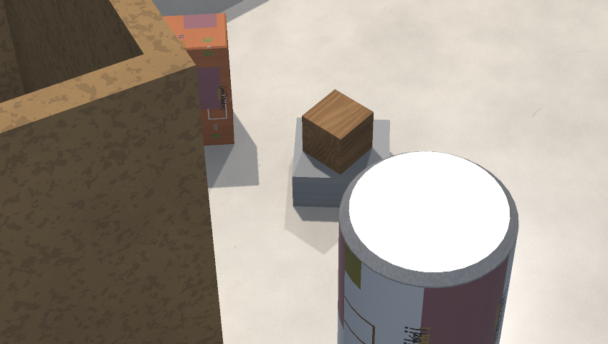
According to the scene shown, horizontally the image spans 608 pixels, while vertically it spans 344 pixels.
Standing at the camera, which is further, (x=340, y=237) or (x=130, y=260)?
(x=340, y=237)

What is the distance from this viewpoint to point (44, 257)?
461mm

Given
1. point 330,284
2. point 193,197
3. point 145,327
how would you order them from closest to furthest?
point 193,197 → point 145,327 → point 330,284

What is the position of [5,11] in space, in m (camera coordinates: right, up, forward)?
(-0.159, 0.086, 0.693)

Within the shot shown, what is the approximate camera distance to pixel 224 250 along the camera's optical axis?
0.663 m

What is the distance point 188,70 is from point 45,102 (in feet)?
0.158

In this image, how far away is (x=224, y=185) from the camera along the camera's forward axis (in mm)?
694

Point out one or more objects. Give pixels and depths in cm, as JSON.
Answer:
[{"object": "cube", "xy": [337, 131], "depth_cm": 65.1}]

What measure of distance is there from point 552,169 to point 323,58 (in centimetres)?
15.2

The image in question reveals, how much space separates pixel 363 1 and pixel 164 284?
1.115 ft

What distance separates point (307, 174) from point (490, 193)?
14.8 centimetres

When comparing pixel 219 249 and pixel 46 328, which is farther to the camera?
pixel 219 249

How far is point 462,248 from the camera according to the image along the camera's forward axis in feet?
1.706

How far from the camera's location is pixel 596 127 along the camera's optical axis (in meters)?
0.720

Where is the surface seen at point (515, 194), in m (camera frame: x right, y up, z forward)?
(0.112, -0.012, 0.686)

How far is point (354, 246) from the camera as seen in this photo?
0.525m

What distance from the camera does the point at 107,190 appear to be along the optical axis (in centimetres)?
45.3

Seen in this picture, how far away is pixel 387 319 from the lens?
0.535 metres
